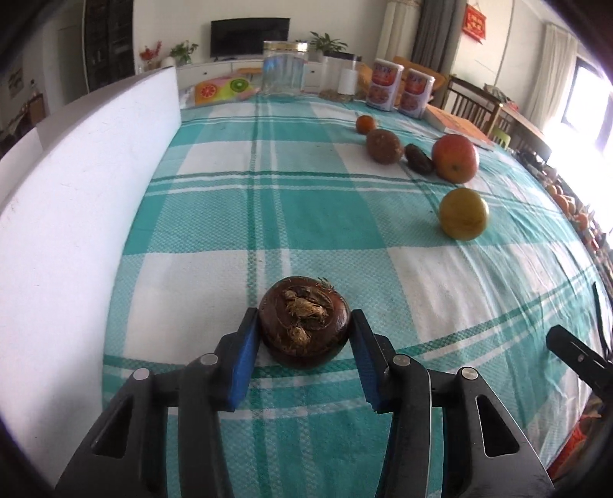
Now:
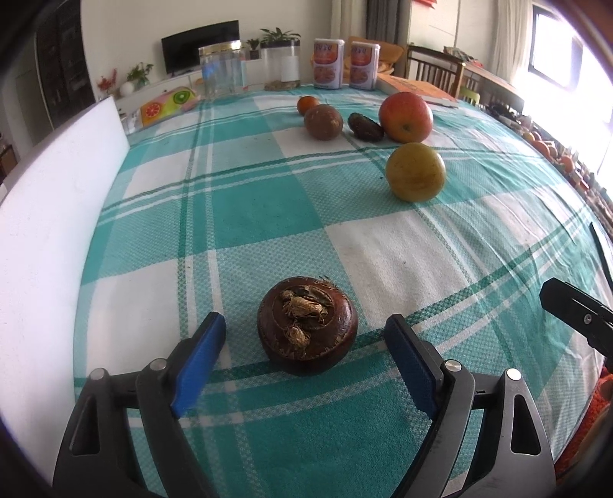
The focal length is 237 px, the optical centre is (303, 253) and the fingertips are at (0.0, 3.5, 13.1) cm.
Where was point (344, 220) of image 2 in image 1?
[403, 245]
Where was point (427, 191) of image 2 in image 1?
[470, 233]
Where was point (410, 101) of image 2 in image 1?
[464, 146]
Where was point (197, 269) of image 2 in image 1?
[269, 265]
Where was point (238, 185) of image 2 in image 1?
[306, 189]
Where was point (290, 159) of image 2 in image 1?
[353, 175]
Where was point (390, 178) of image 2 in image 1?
[442, 215]
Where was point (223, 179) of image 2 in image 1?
[290, 180]
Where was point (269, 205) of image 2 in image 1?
[338, 217]
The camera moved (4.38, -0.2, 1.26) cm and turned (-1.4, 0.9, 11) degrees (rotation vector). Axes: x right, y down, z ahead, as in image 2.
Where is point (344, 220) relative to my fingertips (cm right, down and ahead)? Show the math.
Match in image 1: (403, 245)
Lens distortion: too large to triangulate
Depth by eye: about 16.3 cm
Right of the camera = (x - centre x) * depth / focal length = (344 - 303) * 16.3 / 237 = 2.8 cm
Down from the camera = (y - centre y) * depth / focal length = (220 - 253) * 16.3 / 237 = -2.3 cm
From the fingertips = (right, down, depth) - fingertips = (2.8, -2.3, 16.3) - (0.0, 3.5, 13.1) = (2.8, -5.8, 3.2) cm
Between the fingers? no
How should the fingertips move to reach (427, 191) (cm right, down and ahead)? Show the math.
Match in image 1: (470, 233)
Lens distortion: too large to triangulate
Depth by eye: about 15.5 cm
Right of the camera: about 9.2 cm
Down from the camera: about -4.6 cm
From the fingertips = (right, down, depth) - fingertips = (9.2, -4.6, 15.5) - (0.0, 3.5, 13.1) = (9.2, -8.1, 2.4) cm
Between the fingers? no
